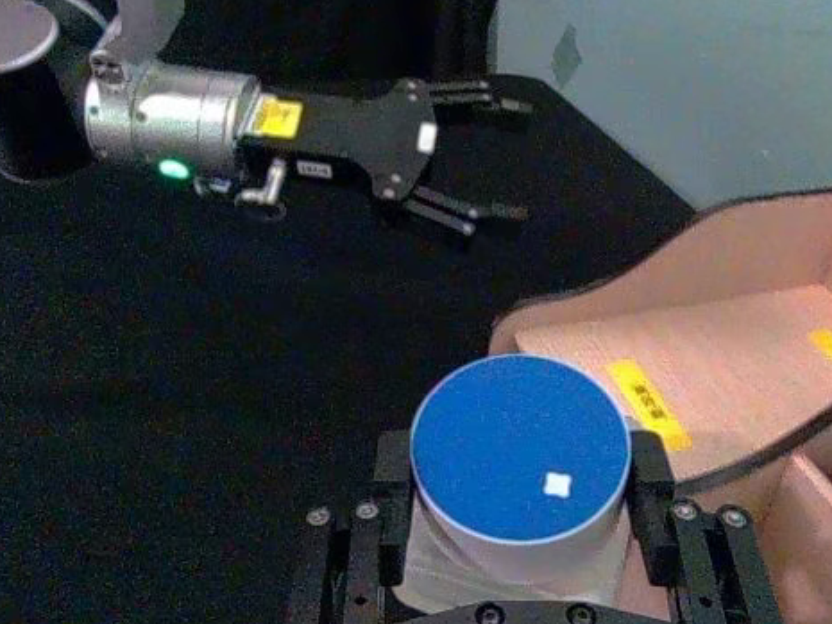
Operator: Judging by the image, how wide do you think the blue lid is in mm?
Robot: 46
Operator: In this picture, how far from the camera is the blue lid in mm?
Robot: 149
